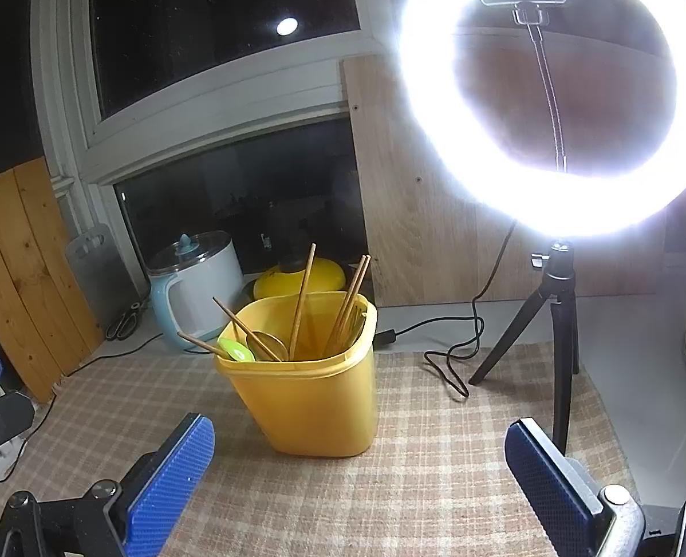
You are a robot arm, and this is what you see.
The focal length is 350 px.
Tell me how far into the scene point (199,53) sits, measured from the camera. In inches, please. Leave out the unit.
20.7

I want to know how far point (373,463) is from point (199,53). In inches, please. Leave out the unit.
28.2

Figure out whether point (373,463) or point (650,255) is nearer the camera.
point (373,463)

How far back from the lens is point (473,136) (inches)? Leave out the unit.
10.7

Is it point (122,201) or point (636,159) that's farther from the camera?
point (122,201)

How far back from the lens is point (483,240) (inches)? Leave out the unit.
20.5

